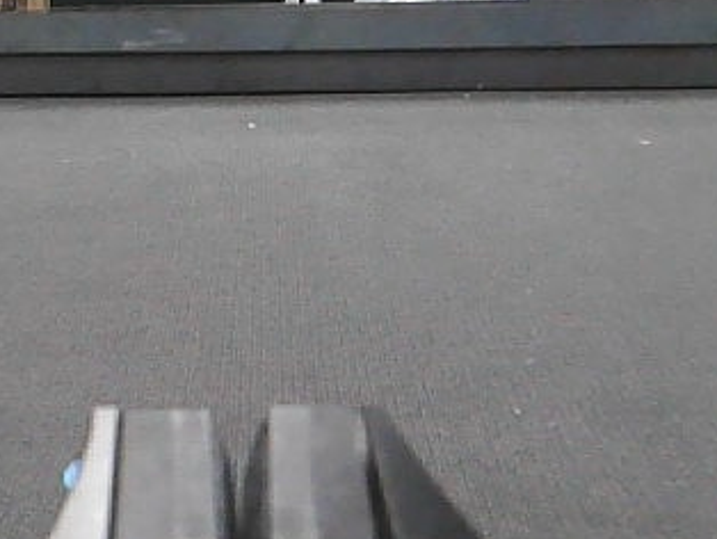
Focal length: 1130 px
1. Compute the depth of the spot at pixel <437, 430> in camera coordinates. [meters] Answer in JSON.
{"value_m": 0.461}
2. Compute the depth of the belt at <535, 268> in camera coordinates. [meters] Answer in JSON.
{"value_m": 0.629}
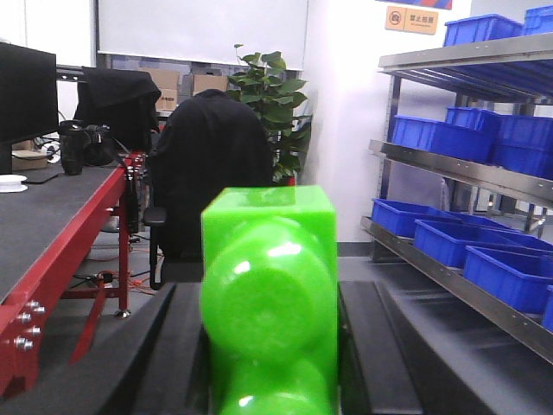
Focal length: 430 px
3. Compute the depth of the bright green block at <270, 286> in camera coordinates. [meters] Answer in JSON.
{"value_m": 0.082}
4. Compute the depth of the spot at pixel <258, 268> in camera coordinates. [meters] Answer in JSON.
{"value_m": 0.083}
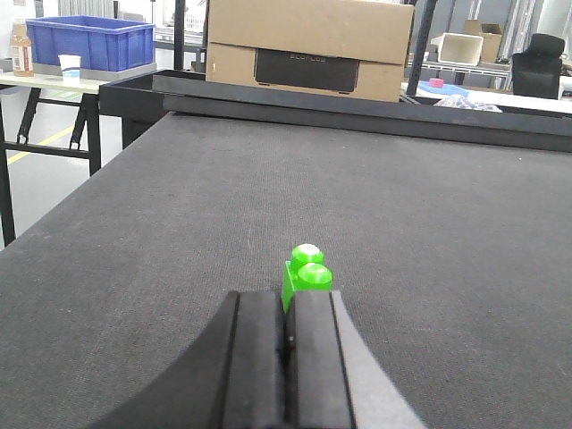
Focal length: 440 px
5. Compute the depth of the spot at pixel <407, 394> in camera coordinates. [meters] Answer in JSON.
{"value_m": 0.305}
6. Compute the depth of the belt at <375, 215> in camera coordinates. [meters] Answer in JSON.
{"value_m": 0.594}
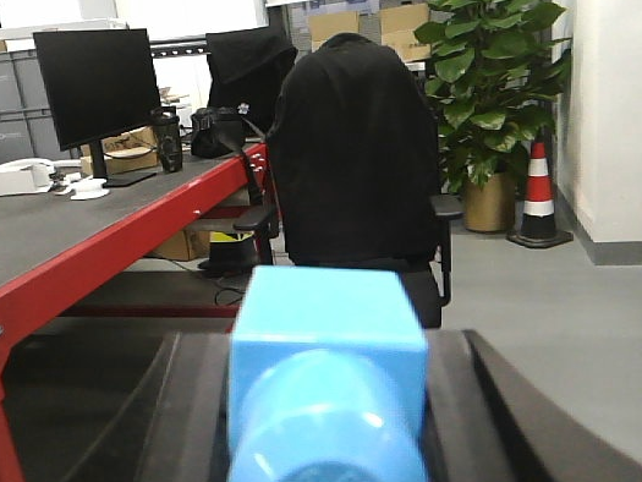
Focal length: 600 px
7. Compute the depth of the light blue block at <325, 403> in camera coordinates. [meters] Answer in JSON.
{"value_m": 0.080}
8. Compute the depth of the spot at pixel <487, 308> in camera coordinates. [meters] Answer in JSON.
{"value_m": 2.745}
